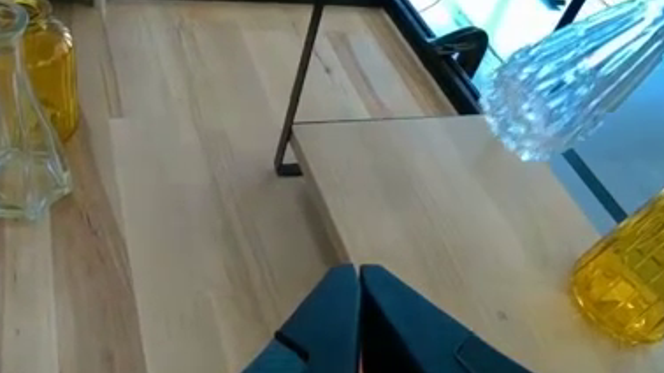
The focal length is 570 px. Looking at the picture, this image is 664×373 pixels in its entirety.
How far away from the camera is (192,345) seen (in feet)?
1.055

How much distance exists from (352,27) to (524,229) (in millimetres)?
312

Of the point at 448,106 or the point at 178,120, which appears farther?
the point at 448,106

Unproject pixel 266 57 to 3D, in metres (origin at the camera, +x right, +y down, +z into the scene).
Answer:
(-0.062, -0.121, 0.535)

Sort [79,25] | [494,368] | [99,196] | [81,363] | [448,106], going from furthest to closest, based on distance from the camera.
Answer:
[448,106] > [79,25] > [99,196] > [81,363] > [494,368]

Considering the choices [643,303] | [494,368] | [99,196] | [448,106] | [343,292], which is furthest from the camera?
[448,106]

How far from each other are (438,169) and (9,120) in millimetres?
281

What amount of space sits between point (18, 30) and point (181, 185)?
0.494 ft

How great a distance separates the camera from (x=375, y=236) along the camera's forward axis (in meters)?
0.357

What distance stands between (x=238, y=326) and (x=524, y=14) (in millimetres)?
2876

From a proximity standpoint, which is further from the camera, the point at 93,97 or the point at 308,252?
the point at 93,97

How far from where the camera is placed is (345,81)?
542 mm

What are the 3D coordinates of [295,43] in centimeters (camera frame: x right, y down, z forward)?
(-3.6, -14.2, 56.5)

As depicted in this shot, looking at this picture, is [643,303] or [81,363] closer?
[81,363]

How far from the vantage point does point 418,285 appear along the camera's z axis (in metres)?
0.340

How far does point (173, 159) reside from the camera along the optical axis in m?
0.416

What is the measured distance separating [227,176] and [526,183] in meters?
0.222

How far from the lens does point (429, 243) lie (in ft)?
1.198

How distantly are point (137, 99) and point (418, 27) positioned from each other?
1.041 feet

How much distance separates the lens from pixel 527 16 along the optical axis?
9.390 feet

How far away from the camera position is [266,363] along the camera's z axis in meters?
0.066

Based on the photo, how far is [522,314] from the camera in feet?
1.136

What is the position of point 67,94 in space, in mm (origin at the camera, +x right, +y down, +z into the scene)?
(-179, -62, 377)
